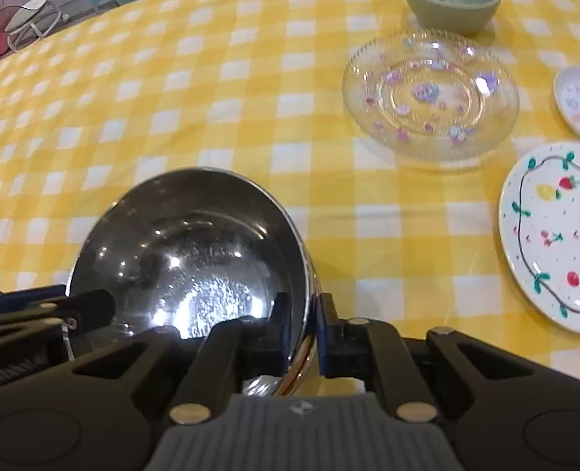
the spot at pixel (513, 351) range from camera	0.204 m
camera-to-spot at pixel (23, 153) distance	0.380 m
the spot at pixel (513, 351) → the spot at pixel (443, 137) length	0.161 m
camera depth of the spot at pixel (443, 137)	0.267 m
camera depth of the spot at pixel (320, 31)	0.350 m
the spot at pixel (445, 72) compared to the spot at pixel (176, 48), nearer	the spot at pixel (445, 72)
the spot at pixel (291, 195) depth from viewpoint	0.280 m
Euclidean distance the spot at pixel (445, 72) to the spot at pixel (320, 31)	0.136 m
